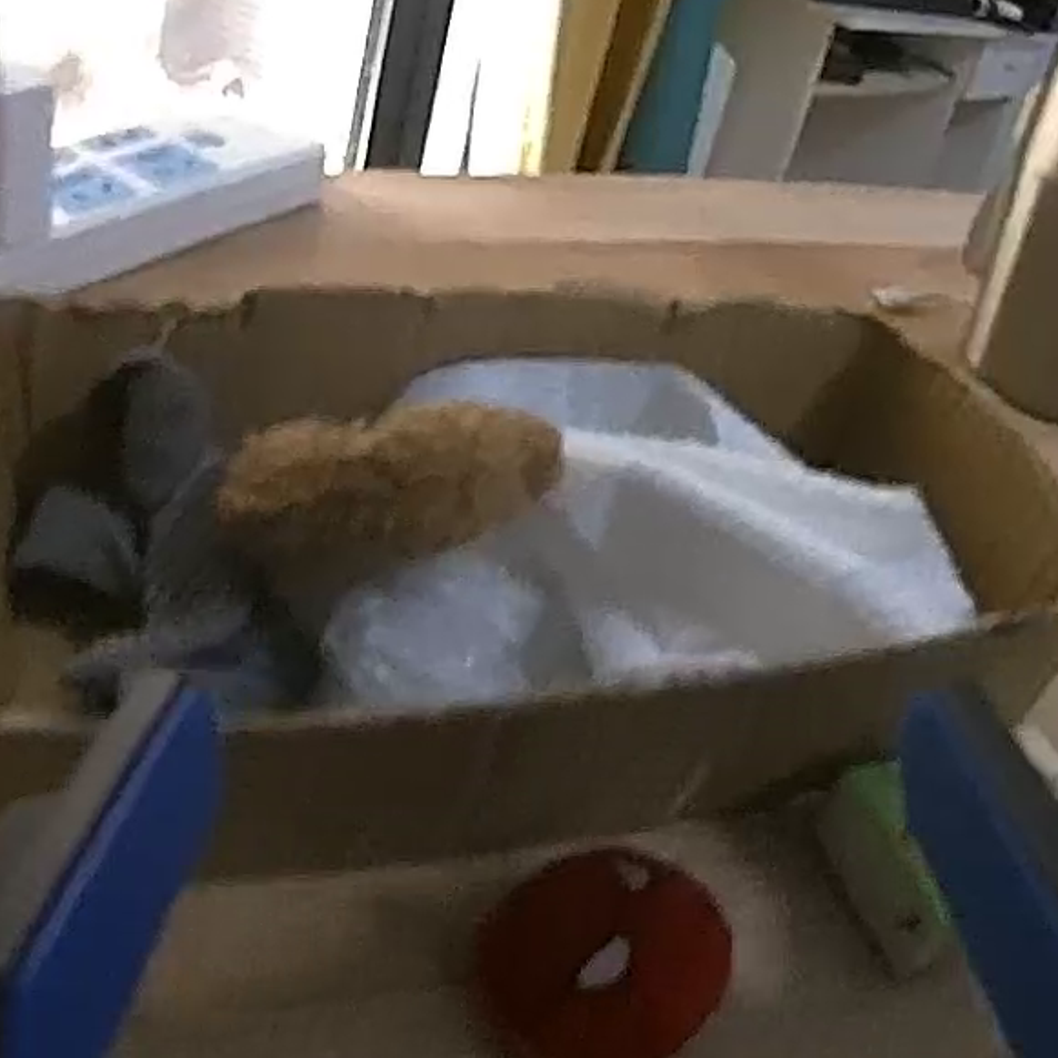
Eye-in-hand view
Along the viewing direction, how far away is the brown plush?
21cm.

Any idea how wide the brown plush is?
3cm.

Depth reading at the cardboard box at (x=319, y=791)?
18cm.

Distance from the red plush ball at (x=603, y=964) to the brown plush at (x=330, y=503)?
10cm.

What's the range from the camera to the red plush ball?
18cm.

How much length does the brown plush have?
7cm.

